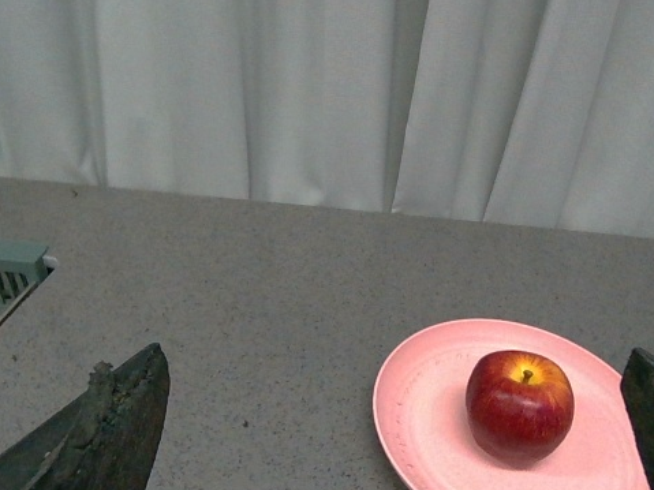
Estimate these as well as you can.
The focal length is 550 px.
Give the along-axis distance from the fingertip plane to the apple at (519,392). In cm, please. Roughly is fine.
21 cm along the approach axis.
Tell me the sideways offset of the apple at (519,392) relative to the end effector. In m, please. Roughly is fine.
Approximately 0.12 m to the right.
